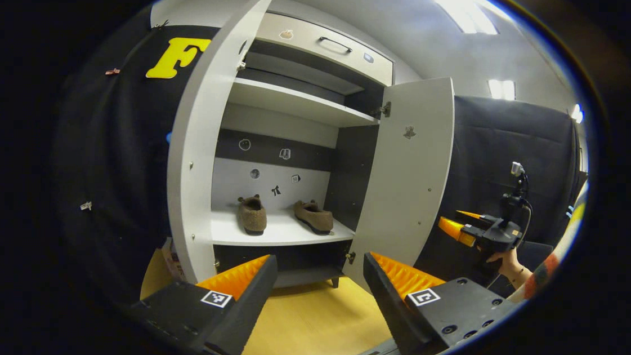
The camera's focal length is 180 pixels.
[request] Need depth of the surface at <314, 168> from the camera. No need to be exact. Write numbers in words.
[reply] Eighty centimetres
[request] Range to the surface at <287, 185>? No need to be exact. Write numbers in words.
[reply] Seventy-seven centimetres
[request] What depth does the camera see the surface at <413, 279> at? No need to be exact. Write numbers in words.
[reply] Nine centimetres
[request] Report the depth value at the surface at <274, 159>. No need to be exact. Write numbers in words.
[reply] Seventy-two centimetres
[request] From the camera, how far is the surface at <251, 220>? No need to be exact. Write numbers in words.
[reply] Forty-nine centimetres
[request] what depth is the surface at <288, 154> at
No need to be exact. Write numbers in words.
[reply] Seventy-four centimetres
[request] The surface at <276, 190> is less than 40 centimetres from camera, true? Return a boolean.
[reply] False
[request] Find the real distance, not the image one, between the surface at <314, 168> and the surface at <276, 190>. No need to be exact. Write numbers in words.
[reply] Twenty centimetres
